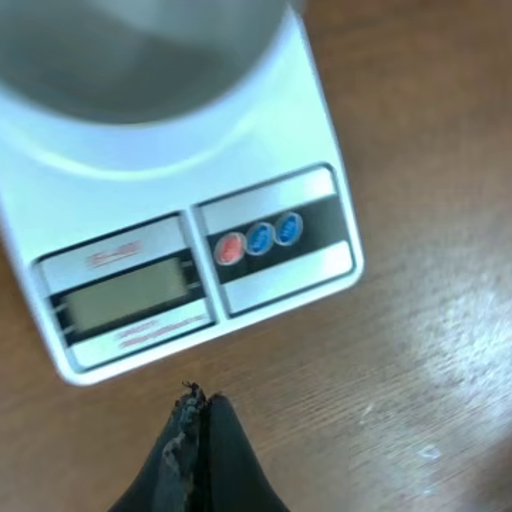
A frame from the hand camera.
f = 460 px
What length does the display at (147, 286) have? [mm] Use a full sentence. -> Taking its longest dimension, the display at (147, 286) measures about 52 mm.
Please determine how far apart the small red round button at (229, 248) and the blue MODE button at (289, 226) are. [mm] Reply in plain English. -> Straight-line distance, the small red round button at (229, 248) to the blue MODE button at (289, 226): 30 mm.
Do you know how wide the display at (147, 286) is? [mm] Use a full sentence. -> A gripper closing on the display at (147, 286) needs an opening of about 18 mm.
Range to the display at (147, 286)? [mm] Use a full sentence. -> From the viewpoint of this photo, the display at (147, 286) is 208 mm away.
